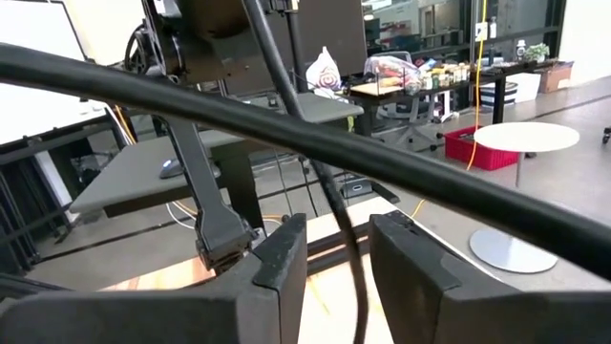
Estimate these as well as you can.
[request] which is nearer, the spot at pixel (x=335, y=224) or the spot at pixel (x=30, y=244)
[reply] the spot at pixel (x=335, y=224)
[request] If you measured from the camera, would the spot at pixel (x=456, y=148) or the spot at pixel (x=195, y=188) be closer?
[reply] the spot at pixel (x=195, y=188)
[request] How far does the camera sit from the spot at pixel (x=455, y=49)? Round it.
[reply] around 3.6 m
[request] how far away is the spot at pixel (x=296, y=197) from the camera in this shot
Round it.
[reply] around 2.6 m
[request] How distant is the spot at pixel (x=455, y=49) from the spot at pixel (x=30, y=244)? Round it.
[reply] around 4.4 m
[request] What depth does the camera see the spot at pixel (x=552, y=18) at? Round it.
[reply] around 4.1 m
